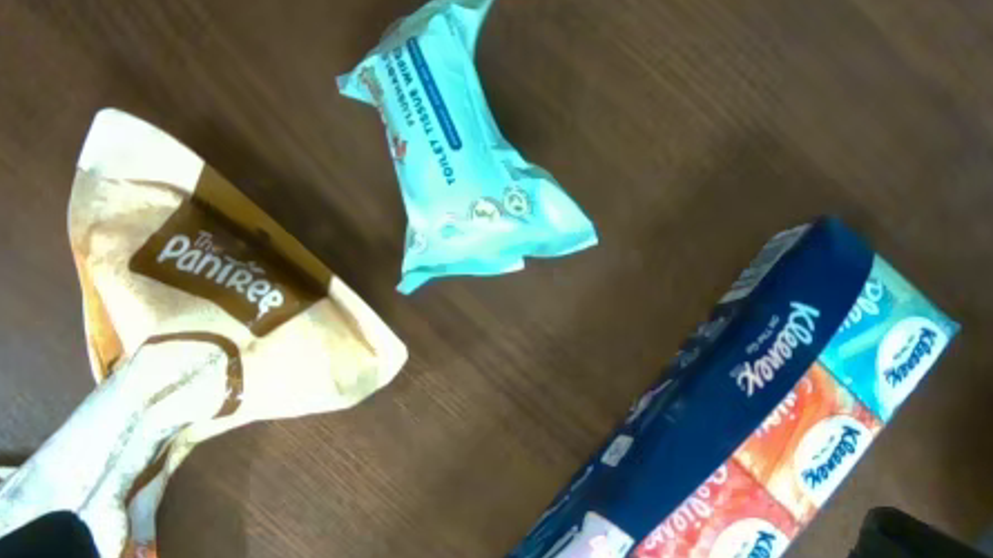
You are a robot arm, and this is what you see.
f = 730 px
With y pointing up, when moving the mouse from the teal packet located at x=492, y=215 to the snack pouch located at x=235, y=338, is the vertical offset negative or positive?
Answer: negative
From the camera's view, would pushing the snack pouch on its right side make it slide toward the multicolour tissue pack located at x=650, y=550?
Answer: no
On which side of the snack pouch, left or right as the camera sees it, should a brace go so it doesn't tip when the gripper pushes it sideways?
Answer: left
Which sideways direction, left or right, would not bring the gripper nearer to the multicolour tissue pack as the camera sees it?
Answer: left
If a horizontal line swept down the image from its top edge, which would it touch first, the teal packet located at x=492, y=215 or the snack pouch?
Answer: the teal packet
